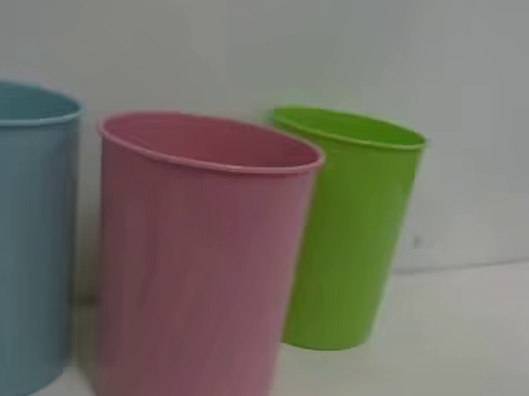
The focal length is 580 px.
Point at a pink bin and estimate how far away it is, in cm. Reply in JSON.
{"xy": [198, 269], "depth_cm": 38.2}
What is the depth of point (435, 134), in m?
0.745
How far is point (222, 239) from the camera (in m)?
0.374
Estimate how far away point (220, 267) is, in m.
0.385
